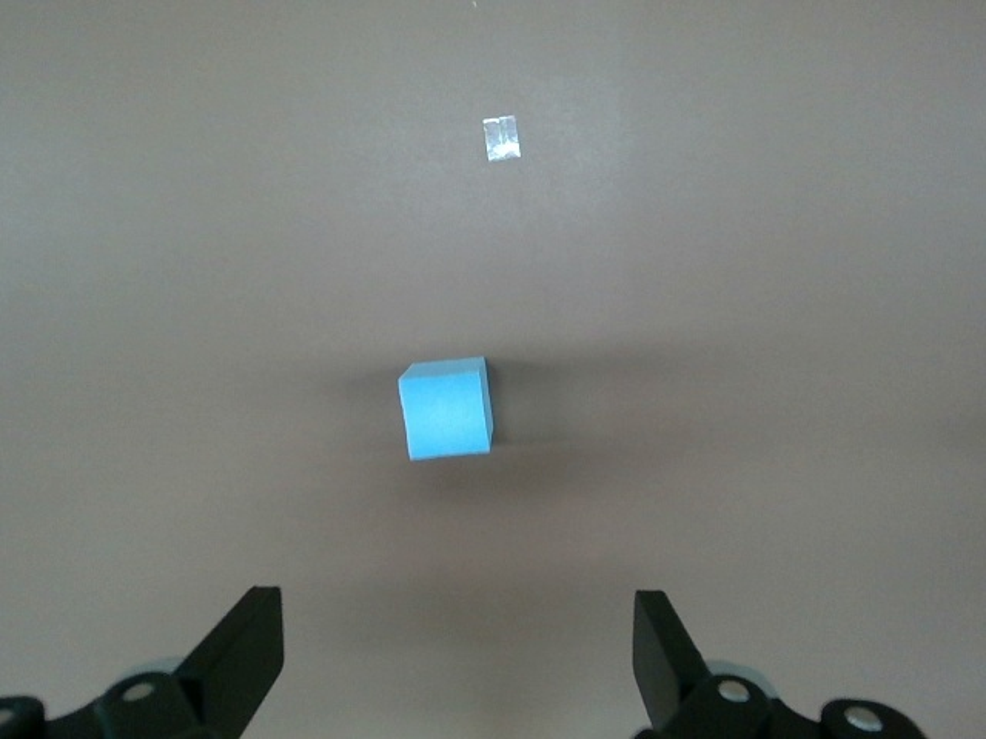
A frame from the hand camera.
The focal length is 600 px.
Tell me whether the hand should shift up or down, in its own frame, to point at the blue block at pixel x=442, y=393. up
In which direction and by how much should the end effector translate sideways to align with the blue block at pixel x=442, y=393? 2.8 cm left
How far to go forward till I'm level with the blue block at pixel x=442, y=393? 25.2 cm
